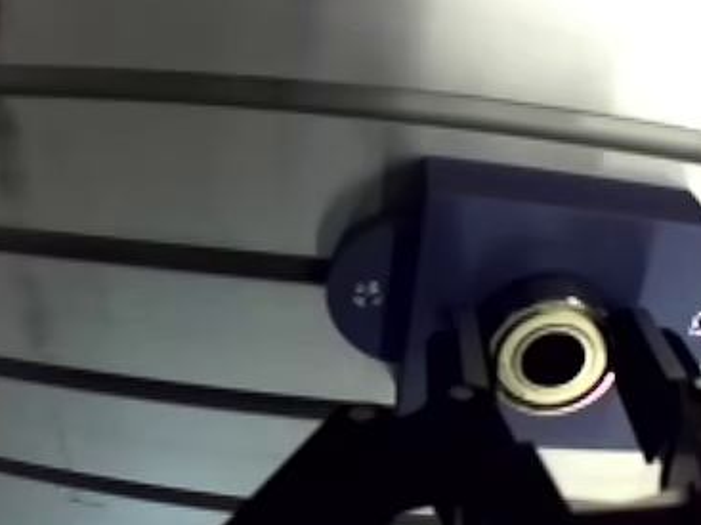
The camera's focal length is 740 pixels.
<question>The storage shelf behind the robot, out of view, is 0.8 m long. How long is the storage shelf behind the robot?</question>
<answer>The storage shelf is 0.8 m long.</answer>
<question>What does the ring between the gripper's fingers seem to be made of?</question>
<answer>Shiny metal</answer>
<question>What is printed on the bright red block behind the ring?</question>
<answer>The block behind the ring is dark blue, not red, and its small pale markings are too blurry to read.</answer>
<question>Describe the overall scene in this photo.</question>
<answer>A dark gripper reaches in from the bottom of the view, with its fingers on either side of a pale, shiny ring. Behind the ring is a dark blue block with a rounded tab on its left side. The block rests on a light grey surface crossed by several dark grooves or slots.</answer>
<question>I'd like to know the distance between the spot at x=470, y=109 and the dark blue housing at x=573, y=245. No need to be exact. Tell me briefly.</question>
<answer>About 45mm.</answer>
<question>How far is the dark blue housing at x=573, y=245 from where the picture was taken? No need to be exact. Tell me briefly.</question>
<answer>Roughly 170mm from the viewpoint.</answer>
<question>the spot at x=505, y=165 or the spot at x=463, y=356 nearer to camera
Tell me briefly.</question>
<answer>The spot at x=463, y=356, by the look of it.</answer>
<question>camera to the spot at x=470, y=109 distance pls
No need to be exact. Tell me briefly.</question>
<answer>Estimated at 185mm.</answer>
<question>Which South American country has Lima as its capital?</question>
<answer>Lima is the capital of Peru.</answer>
